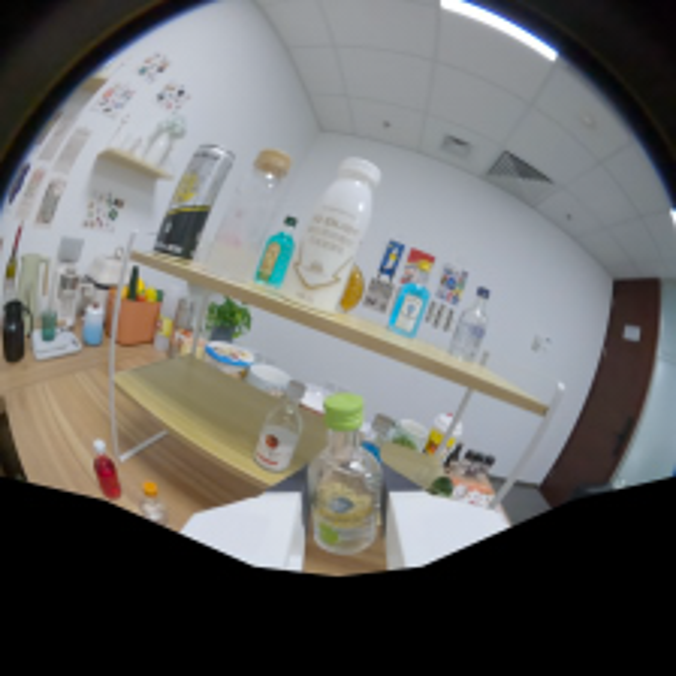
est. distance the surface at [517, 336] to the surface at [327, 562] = 222.8 centimetres.
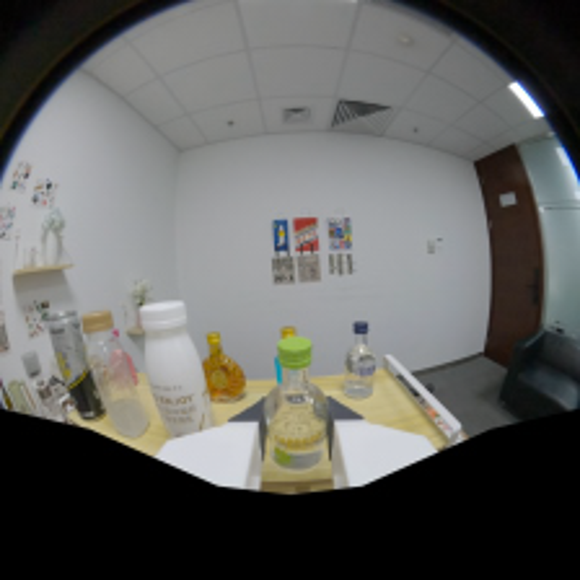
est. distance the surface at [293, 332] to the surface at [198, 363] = 12.3 centimetres.
